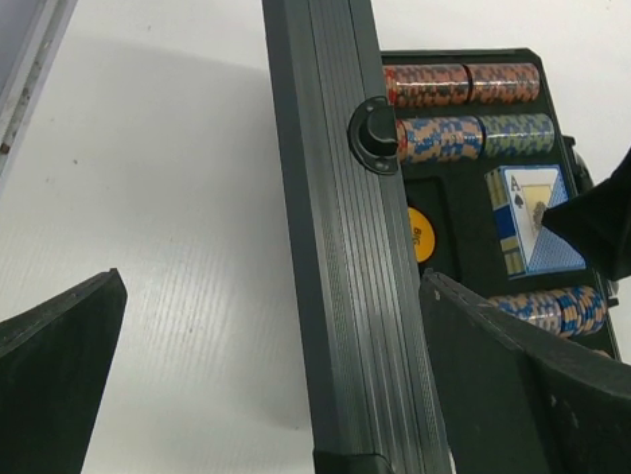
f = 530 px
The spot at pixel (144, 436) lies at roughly 40.1 cm from the camera.
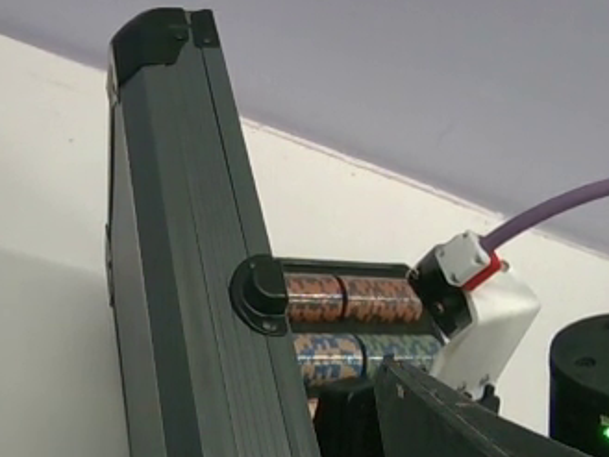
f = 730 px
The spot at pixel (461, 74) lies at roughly 67.5 cm from the camera.
